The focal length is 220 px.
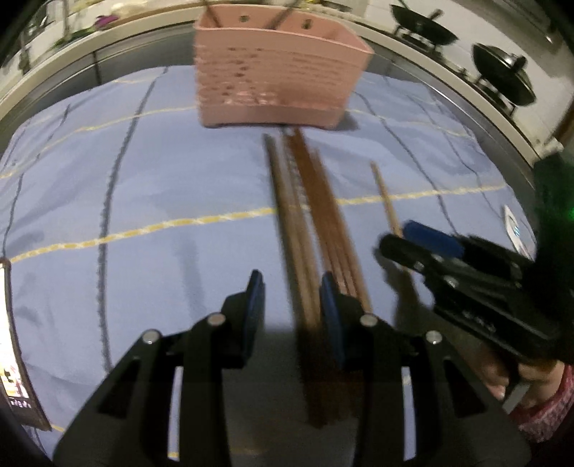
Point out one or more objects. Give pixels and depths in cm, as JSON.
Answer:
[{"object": "pink perforated utensil basket", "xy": [276, 75], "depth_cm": 16.2}]

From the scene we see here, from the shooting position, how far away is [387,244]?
0.145 m

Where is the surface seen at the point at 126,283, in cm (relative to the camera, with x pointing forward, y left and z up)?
(11.0, 10.5, -3.6)

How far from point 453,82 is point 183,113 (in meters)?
0.691

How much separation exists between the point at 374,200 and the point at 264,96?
0.141 m

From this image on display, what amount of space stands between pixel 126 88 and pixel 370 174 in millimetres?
364

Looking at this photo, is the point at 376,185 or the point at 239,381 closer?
the point at 239,381

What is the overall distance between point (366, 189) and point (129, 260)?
0.203 meters

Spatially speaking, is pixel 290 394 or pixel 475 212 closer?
pixel 290 394

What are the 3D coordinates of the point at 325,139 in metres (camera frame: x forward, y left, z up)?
(0.220, -0.037, 0.092)

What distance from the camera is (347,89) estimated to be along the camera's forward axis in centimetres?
18.8

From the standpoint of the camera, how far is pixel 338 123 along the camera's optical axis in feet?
0.792

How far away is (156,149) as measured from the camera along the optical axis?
0.165 metres

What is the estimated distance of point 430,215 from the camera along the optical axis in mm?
202

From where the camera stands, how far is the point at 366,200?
0.624 ft

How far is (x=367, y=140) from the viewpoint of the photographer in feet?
0.780

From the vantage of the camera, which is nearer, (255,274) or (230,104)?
(255,274)

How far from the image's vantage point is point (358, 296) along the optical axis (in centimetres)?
14.2
